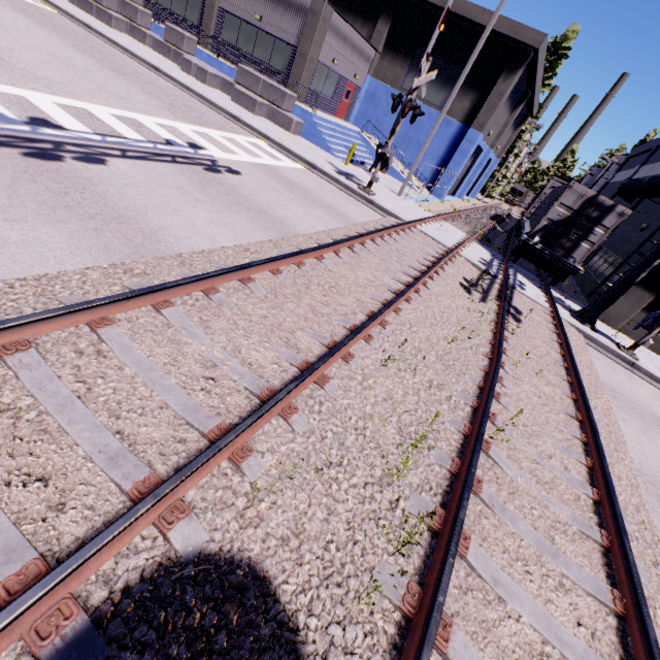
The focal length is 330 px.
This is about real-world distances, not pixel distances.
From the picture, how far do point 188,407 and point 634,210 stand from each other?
28.6m

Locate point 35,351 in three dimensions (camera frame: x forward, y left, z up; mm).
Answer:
(2982, 2661, -191)

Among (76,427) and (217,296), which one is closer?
(76,427)

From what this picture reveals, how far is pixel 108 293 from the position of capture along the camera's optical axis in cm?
401

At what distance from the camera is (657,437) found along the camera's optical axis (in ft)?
26.8

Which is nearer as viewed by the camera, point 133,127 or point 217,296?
point 217,296

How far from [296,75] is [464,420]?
77.2 ft

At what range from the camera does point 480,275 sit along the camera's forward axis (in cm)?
1278

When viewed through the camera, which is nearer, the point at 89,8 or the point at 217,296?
the point at 217,296

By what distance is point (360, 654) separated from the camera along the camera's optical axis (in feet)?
7.77

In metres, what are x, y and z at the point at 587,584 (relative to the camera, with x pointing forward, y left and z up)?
(3.69, -2.88, -2.84)

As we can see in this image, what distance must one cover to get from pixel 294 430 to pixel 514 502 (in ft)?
9.95

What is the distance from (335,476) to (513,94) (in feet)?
111

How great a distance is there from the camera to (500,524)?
386 centimetres

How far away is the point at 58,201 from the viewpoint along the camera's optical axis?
209 inches

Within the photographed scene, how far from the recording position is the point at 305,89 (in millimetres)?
19266

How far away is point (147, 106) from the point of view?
468 inches

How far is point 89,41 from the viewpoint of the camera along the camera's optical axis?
16609 millimetres

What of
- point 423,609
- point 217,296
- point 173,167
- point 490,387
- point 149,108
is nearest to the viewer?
point 423,609

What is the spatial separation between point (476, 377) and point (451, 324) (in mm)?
1997

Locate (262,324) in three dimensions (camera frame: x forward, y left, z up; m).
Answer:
(4.79, 0.98, 0.08)

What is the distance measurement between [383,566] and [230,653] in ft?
4.40

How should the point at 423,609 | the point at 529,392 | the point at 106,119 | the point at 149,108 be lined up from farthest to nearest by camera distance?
the point at 149,108 → the point at 106,119 → the point at 529,392 → the point at 423,609
